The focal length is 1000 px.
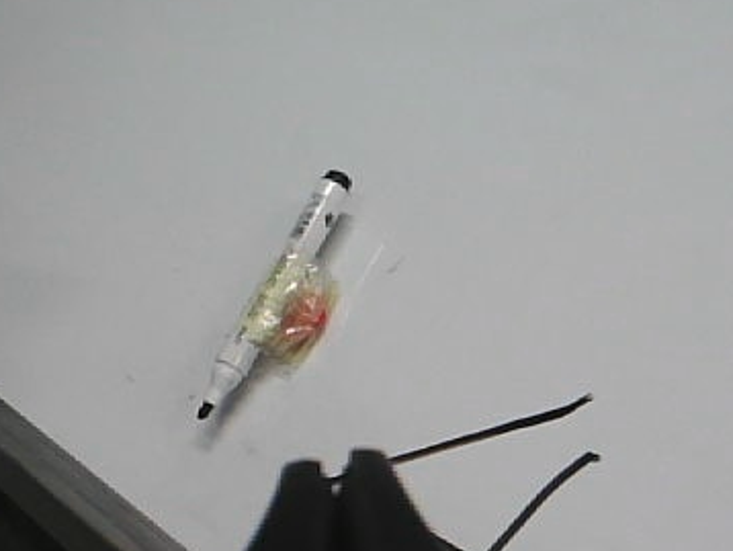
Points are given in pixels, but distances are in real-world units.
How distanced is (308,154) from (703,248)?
21.2 cm

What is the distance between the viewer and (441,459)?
387mm

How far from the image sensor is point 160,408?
0.461 m

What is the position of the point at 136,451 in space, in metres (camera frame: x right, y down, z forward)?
(-0.104, 0.079, 0.452)

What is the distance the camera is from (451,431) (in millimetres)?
392

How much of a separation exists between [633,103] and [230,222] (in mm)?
206

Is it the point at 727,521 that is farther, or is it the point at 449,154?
the point at 449,154

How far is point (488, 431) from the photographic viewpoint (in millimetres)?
385

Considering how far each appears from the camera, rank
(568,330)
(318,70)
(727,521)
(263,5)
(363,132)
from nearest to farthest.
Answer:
(727,521), (568,330), (363,132), (318,70), (263,5)

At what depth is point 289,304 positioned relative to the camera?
1.449ft

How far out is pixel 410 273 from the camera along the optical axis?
17.58 inches

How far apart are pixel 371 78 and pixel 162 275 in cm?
15.2

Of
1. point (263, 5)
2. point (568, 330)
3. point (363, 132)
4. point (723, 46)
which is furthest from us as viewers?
point (263, 5)

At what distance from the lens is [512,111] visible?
1.560ft

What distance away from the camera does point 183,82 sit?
0.604 m

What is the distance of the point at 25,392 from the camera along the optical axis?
1.654 feet

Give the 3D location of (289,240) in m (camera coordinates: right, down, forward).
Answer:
(-0.035, -0.016, 0.456)

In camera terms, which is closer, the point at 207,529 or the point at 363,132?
the point at 207,529

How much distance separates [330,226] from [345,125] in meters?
0.078

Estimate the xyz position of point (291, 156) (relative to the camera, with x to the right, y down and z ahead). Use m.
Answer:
(-0.039, -0.062, 0.524)

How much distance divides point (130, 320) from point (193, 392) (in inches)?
2.68

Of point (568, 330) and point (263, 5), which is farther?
point (263, 5)

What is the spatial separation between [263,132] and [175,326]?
0.408ft
